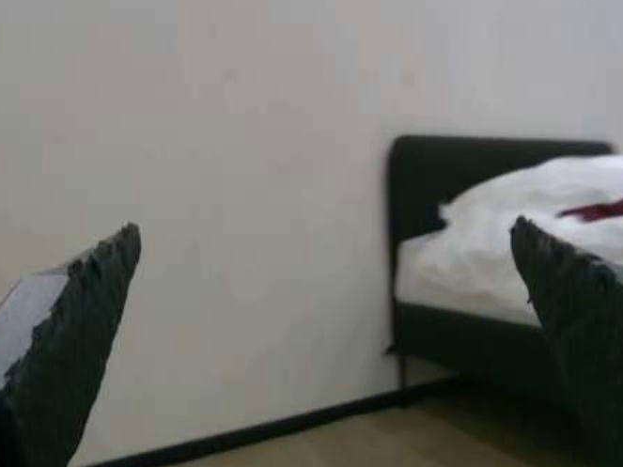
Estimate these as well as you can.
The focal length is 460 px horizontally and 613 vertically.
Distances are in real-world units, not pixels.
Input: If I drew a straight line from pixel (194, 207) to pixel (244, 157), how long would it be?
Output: 23cm
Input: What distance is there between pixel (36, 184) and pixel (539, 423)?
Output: 180cm
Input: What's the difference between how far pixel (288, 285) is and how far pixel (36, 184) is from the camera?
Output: 36cm
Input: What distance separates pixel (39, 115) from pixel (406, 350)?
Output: 143cm
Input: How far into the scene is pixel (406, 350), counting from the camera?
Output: 181cm
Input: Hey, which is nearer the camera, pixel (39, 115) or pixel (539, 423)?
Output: Pixel (39, 115)
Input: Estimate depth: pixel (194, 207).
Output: 155cm
